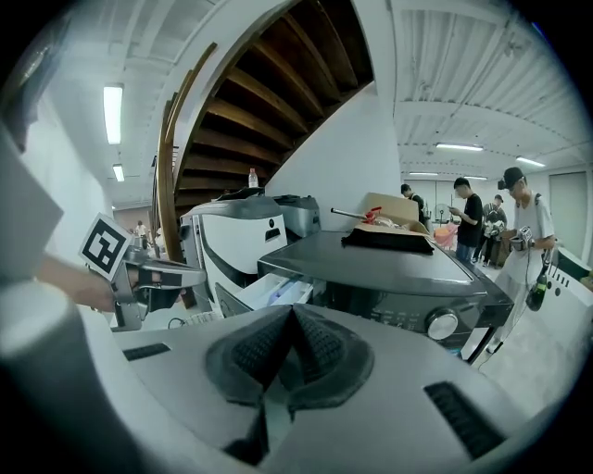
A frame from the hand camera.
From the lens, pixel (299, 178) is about 1.72 metres away.
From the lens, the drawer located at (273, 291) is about 0.36 metres away.
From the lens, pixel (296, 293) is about 0.34 metres away.
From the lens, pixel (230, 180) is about 1.64 metres away.
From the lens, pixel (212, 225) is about 0.65 metres away.
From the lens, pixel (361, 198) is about 1.49 metres away.
